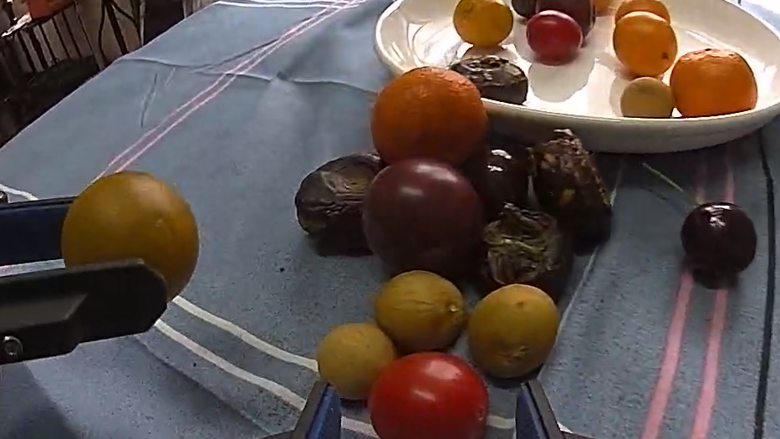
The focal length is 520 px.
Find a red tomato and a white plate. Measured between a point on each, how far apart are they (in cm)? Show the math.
Red tomato: pixel (428, 403), depth ≈ 12.5 cm
White plate: pixel (577, 97), depth ≈ 25.7 cm
Offset across the image ≈ 14.7 cm
Depth offset = 25.7 - 12.5 = 13.2 cm
Straight-line distance = √(offset across the image² + depth offset²) = √(14.7² + 13.2²) = 19.8 cm
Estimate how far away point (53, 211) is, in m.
0.121
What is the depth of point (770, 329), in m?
0.150
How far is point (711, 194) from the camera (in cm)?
20.1
